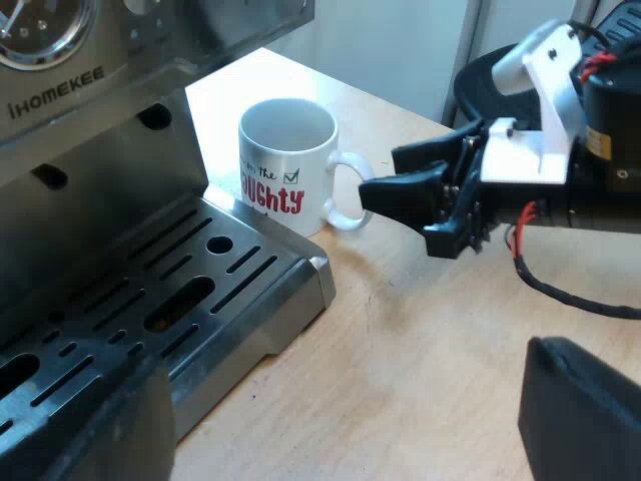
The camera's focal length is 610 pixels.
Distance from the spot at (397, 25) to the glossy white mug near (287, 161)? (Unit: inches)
Around 38.9 inches, point to point.
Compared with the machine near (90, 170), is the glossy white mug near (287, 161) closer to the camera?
no
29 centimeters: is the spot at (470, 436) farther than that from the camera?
yes
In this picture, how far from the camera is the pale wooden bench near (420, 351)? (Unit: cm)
The depth is 45.1 centimeters.
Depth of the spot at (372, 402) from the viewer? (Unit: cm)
Roughly 41.7 centimeters from the viewpoint.
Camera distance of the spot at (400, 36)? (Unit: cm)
134.5 centimeters, roughly.
